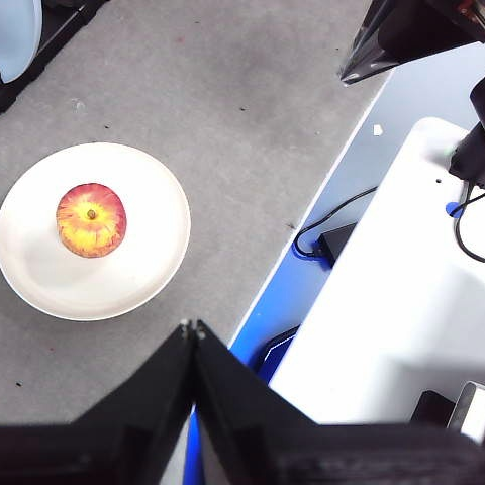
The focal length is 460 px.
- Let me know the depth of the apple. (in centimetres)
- ~46.0cm
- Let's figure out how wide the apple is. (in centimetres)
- ~7.0cm
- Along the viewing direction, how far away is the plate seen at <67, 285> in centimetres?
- ~48.0cm
